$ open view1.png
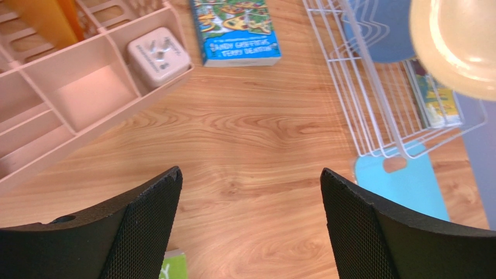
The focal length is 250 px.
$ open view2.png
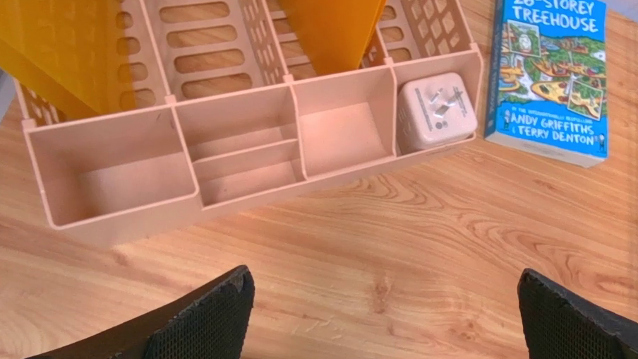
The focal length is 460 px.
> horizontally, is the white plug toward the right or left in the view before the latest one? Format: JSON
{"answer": "left"}
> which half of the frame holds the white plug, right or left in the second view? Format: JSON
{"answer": "right"}
